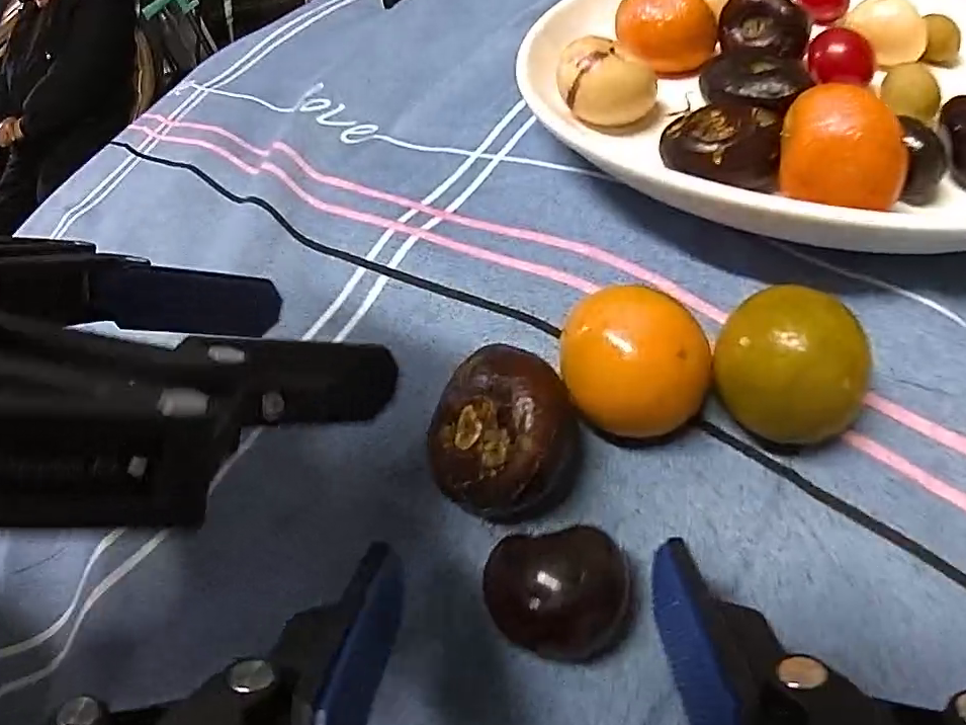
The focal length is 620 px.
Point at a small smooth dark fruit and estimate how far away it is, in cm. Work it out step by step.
Position in the image: (558, 592)
Opposite edges: (487, 609), (633, 586)
Size in the image = √((633 - 487)² + (609 - 586)²) = 148 px
Actual size ≈ 3.1 cm
Depth = focal length · actual size / size in the image = 620 · 3.1 / 148 = 13.0 cm
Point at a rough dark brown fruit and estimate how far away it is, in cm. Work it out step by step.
Position in the image: (501, 430)
Opposite edges: (480, 517), (534, 354)
Size in the image = √((534 - 480)² + (517 - 354)²) = 172 px
Actual size ≈ 4.2 cm
Depth = focal length · actual size / size in the image = 620 · 4.2 / 172 = 15.1 cm
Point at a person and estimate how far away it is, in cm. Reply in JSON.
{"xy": [63, 38], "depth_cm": 110.8}
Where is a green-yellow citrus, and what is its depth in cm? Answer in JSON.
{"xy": [791, 365], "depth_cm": 13.0}
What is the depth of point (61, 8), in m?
1.074
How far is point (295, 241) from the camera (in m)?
0.251
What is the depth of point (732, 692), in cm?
7.3
